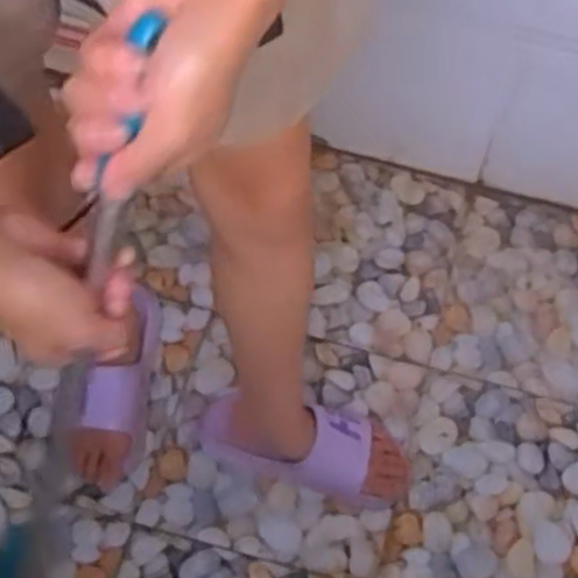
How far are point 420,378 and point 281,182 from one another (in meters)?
0.53

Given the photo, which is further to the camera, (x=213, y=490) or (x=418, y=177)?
(x=418, y=177)

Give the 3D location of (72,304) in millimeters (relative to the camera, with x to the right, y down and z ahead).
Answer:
(-116, 9, 479)

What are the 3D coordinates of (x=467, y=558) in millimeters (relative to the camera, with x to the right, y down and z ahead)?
(220, 332, 1036)

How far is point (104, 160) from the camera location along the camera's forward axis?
17.13 inches

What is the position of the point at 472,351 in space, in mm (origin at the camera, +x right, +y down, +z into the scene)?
(254, 86, 1185)

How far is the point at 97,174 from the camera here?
43.9 cm

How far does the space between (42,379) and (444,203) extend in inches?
24.50

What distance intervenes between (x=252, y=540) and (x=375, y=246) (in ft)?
1.50

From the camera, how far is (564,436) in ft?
3.66

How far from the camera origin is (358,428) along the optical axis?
3.477ft

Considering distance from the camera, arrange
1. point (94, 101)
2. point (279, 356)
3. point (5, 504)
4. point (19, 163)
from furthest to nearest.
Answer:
point (5, 504) → point (279, 356) → point (19, 163) → point (94, 101)

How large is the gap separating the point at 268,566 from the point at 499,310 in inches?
18.84

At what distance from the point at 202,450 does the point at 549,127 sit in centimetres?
67.3

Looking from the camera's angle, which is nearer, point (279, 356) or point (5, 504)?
point (279, 356)

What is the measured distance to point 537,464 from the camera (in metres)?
1.09

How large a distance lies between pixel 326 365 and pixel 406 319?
0.430 feet

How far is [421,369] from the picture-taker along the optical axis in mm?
1170

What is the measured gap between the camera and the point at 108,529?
1.05 metres

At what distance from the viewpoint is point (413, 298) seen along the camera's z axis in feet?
3.99

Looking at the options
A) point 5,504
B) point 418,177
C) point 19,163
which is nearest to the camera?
point 19,163

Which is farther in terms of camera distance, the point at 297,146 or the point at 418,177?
the point at 418,177

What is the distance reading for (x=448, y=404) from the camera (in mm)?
1139
